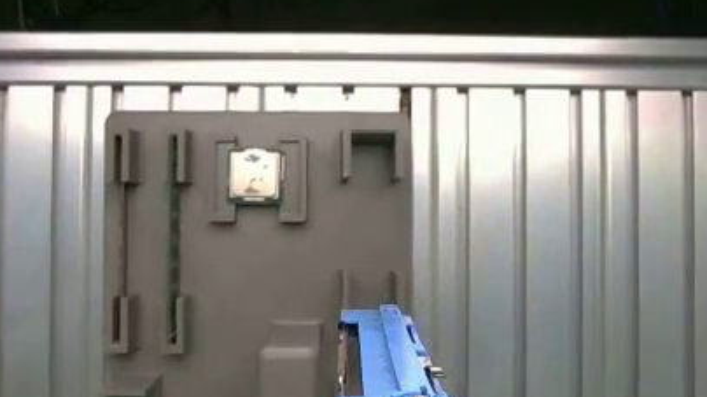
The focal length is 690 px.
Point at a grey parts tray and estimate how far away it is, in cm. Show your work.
Location: (256, 224)
Opposite edges: (105, 273), (408, 273)
Apparent span = 408 - 105 = 303 px
Real span ≈ 20.4 cm
Depth = focal length × real span / apparent span = 690 × 20.4 / 303 = 46.5 cm
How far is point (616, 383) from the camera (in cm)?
48.2
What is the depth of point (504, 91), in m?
0.486
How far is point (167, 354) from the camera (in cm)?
46.4
